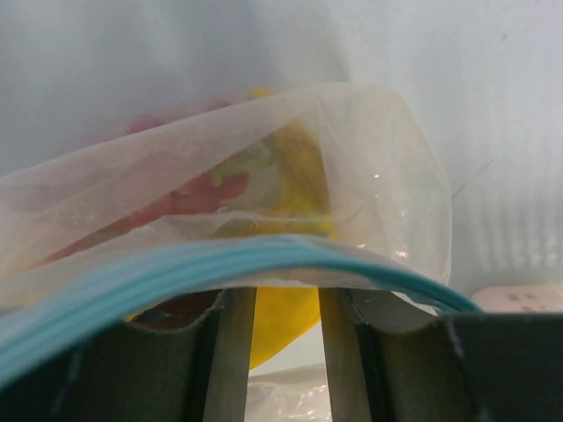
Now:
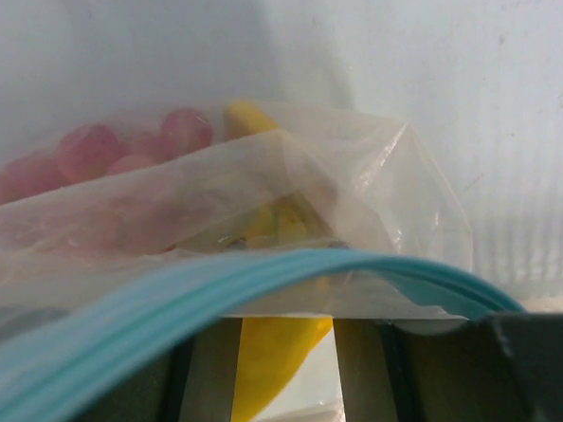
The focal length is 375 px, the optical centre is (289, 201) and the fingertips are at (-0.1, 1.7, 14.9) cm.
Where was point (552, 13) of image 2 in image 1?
[551, 12]
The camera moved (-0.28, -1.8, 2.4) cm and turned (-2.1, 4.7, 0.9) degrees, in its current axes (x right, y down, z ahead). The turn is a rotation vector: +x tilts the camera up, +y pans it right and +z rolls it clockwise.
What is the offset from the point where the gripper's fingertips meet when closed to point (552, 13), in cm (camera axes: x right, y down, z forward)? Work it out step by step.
Match in image 1: (551, 12)
Lens distortion: small
With the camera's turn undone = (551, 12) rotated by (2.1, -4.7, -0.9) degrees = (509, 1)
Disparity in x = 509 - 552 = -43 px
Pixels from centre = 509 - 289 = 220 px
Depth = (focal length · move right - pixels from centre · move ahead) / disparity = (375 · (-0.28) - 220 · 2.4) / (-43) = (-105 - 528) / (-43) = -633 / (-43) = 14.7 cm
Right of the camera = (x - centre x) · depth / focal length = (552 - 289) · 14.7 / 375 = 10.3 cm
Down from the camera = (y - centre y) · depth / focal length = (13 - 201) · 14.7 / 375 = -7.4 cm
From the fingertips = (right, down, depth) - fingertips = (10.3, -7.4, 14.7) - (-0.1, 1.7, 14.9) = (10.4, -9.1, -0.2) cm
Would the fingertips close on that exact spot? no
